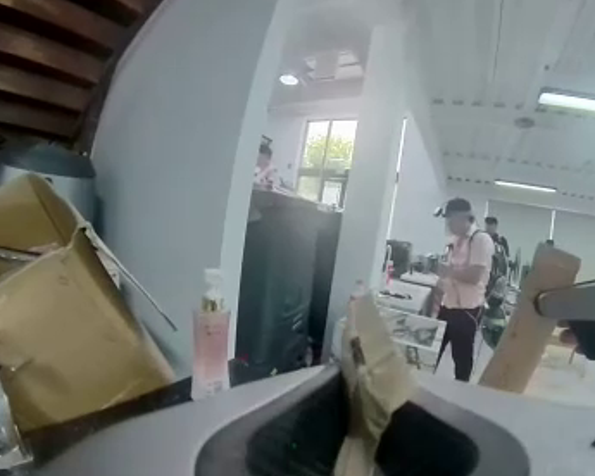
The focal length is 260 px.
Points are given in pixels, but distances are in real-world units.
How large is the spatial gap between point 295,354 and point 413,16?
2.371m

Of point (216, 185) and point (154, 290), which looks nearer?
point (216, 185)

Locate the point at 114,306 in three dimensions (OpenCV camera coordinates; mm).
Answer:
(-299, 106, 388)

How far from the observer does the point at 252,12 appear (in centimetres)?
85.3

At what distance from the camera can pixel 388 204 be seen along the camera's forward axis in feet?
4.939

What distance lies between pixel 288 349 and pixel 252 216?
2.267 feet

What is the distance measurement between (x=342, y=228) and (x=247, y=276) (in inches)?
27.24

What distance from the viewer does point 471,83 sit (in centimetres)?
215.8

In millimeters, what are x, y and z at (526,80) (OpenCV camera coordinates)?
(2161, -1614, 1699)

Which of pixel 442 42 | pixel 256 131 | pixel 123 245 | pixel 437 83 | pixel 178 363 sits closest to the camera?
pixel 256 131

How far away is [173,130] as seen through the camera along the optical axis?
3.512 ft

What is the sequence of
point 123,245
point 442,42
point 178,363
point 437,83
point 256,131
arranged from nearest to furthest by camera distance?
point 256,131, point 178,363, point 123,245, point 442,42, point 437,83

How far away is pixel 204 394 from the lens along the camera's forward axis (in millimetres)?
462

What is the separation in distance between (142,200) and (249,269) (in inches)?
24.63

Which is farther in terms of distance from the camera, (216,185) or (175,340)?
(175,340)

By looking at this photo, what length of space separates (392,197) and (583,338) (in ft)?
4.797

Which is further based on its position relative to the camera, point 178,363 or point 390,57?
point 390,57

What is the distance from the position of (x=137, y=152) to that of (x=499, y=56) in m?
2.867

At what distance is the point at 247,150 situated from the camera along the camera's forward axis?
861 millimetres

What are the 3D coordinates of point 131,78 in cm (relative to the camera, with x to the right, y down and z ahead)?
(-112.9, -102.9, 148.7)

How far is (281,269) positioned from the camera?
120.8 cm

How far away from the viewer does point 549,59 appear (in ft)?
4.354

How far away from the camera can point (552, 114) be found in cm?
204.7
